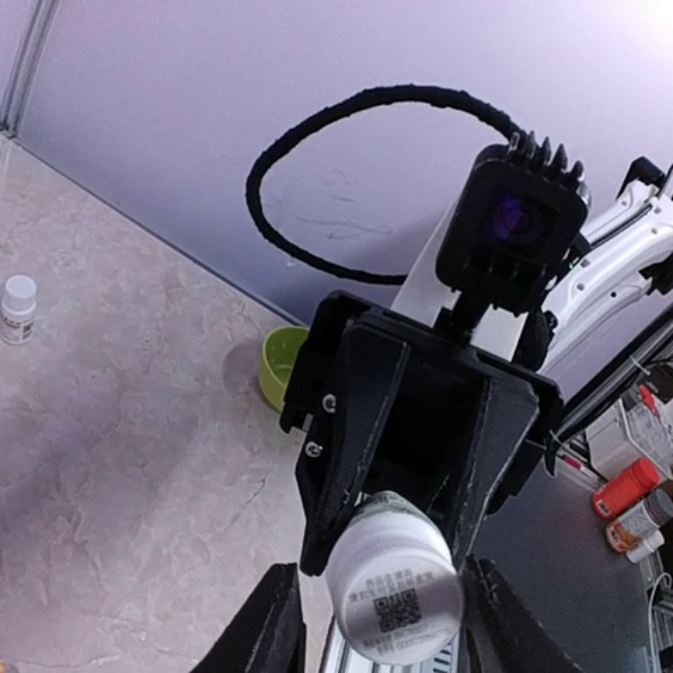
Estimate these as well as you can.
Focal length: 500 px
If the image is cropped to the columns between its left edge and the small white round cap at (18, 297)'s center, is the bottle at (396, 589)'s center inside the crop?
No.

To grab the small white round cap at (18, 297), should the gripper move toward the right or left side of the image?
Left.

